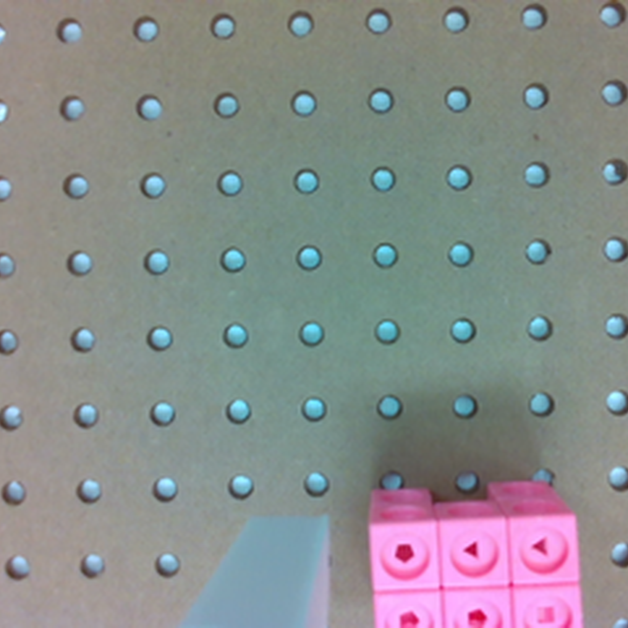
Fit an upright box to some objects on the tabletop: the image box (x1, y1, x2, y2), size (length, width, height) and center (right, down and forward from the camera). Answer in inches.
1. pink plastic cube block: [489, 481, 581, 586], [0.8, 0.8, 1.6], [2.6, 2.5, 9.6] in
2. pink plastic cube block: [369, 489, 440, 591], [0.8, 0.7, 1.6], [1.1, 2.7, 9.7] in

